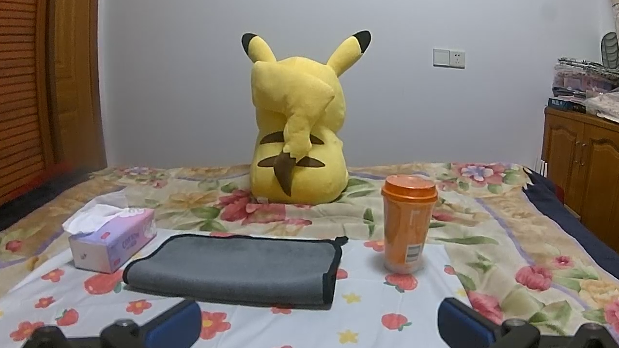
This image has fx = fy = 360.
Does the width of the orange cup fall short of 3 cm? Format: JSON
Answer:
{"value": false}
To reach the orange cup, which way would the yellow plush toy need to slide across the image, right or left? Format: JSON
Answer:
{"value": "right"}
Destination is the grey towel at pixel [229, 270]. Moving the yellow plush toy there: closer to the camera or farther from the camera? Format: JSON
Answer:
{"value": "closer"}
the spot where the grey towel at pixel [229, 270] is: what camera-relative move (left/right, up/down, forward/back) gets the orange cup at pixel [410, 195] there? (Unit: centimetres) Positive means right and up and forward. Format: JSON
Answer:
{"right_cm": -25.0, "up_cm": -10.5, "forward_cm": 2.3}
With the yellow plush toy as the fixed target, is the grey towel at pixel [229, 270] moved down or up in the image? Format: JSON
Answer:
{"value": "up"}
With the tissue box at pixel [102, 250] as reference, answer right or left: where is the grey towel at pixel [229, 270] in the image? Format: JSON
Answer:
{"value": "right"}
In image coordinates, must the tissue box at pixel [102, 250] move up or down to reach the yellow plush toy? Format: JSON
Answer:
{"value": "up"}
